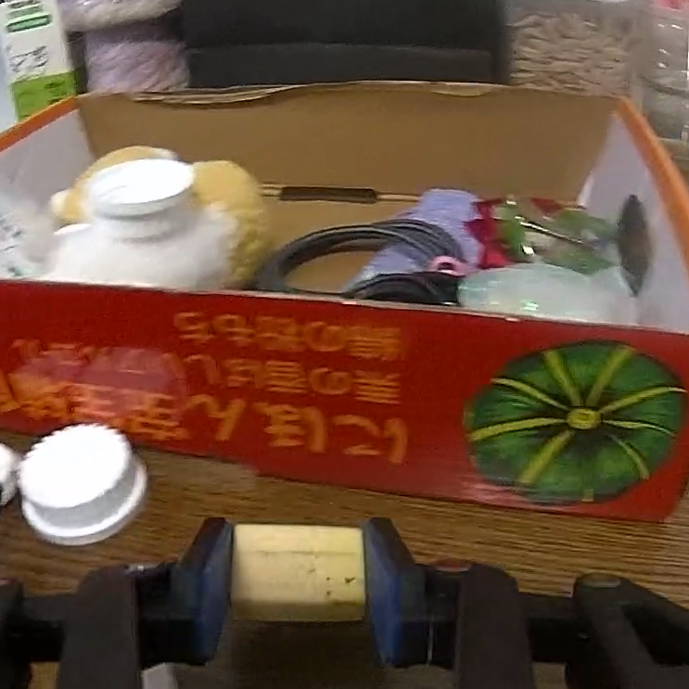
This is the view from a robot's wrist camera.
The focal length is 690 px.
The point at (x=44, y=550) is 0.0 inches above the work surface.
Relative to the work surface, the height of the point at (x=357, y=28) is 3.0 inches.
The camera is 6.3 inches above the work surface.
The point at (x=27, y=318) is 2.3 inches above the work surface.
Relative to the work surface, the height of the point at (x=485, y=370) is 2.2 inches.
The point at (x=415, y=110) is 2.2 inches above the work surface.
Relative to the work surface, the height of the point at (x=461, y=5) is 3.8 inches.
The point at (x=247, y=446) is 0.6 inches above the work surface.
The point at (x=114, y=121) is 2.1 inches above the work surface.
